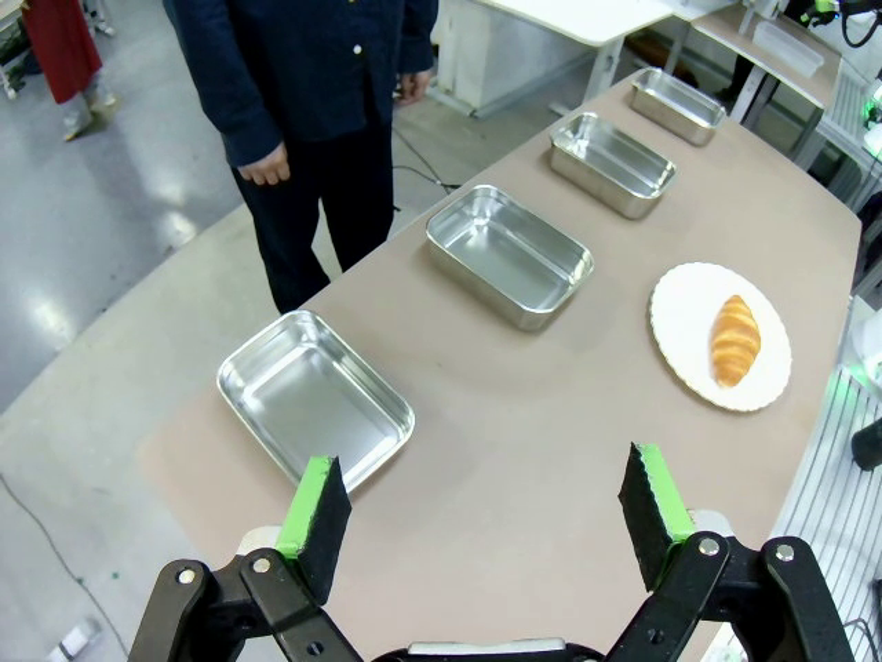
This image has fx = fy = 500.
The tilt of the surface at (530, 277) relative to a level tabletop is 3 deg.
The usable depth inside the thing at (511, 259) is 4.8 centimetres.
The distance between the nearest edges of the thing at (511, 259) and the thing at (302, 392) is 14.7 centimetres.
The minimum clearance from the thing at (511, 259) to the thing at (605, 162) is 13.2 centimetres.
